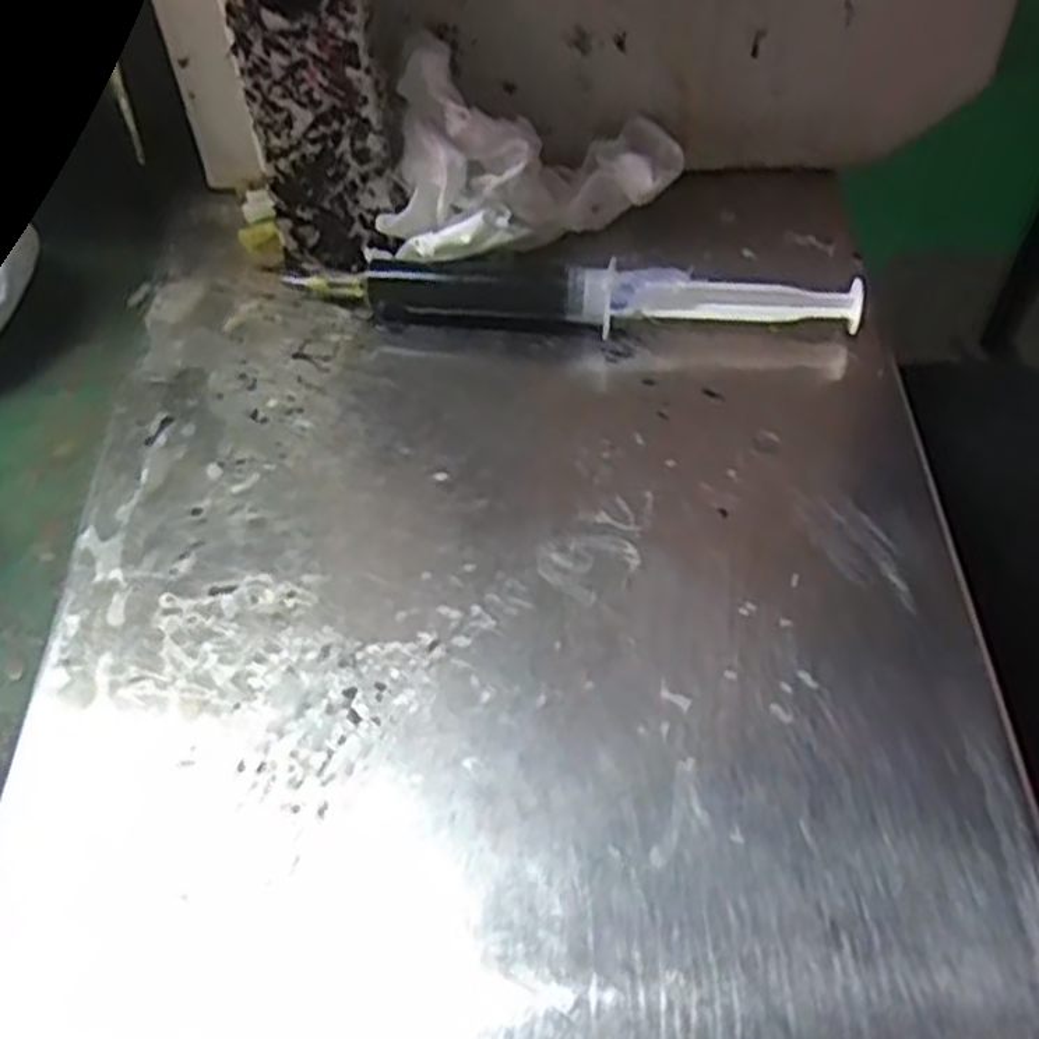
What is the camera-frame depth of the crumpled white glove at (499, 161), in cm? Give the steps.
Edges: (402, 153), (684, 153)
Actual size across the view: about 8.9 cm
Apparent size = 684 - 402 = 282 px
Focal length: about 1050 px
Depth = focal length * actual size / apparent size = 1050 * 8.9 / 282 = 33.1 cm
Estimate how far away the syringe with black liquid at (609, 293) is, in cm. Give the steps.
Edges: (284, 282), (864, 282)
Actual size across the view: about 18.0 cm
Apparent size = 864 - 284 = 580 px
Depth = focal length * actual size / apparent size = 1050 * 18.0 / 580 = 32.6 cm
